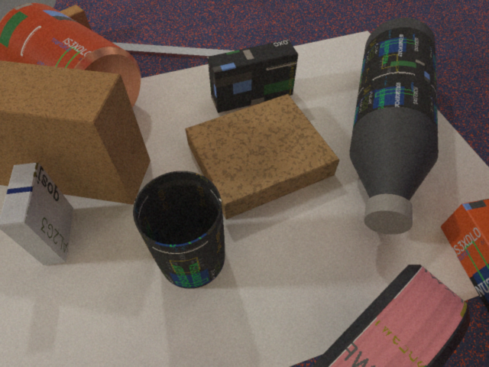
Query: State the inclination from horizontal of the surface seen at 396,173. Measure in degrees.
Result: 25
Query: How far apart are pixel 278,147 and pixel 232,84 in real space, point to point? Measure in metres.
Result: 0.08
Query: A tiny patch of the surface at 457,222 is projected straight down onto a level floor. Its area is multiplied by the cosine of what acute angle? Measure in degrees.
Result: 90
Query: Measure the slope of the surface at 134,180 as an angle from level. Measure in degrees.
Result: 90
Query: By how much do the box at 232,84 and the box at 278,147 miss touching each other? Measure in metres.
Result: 0.02
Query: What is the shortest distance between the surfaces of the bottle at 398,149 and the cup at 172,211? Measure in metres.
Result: 0.09
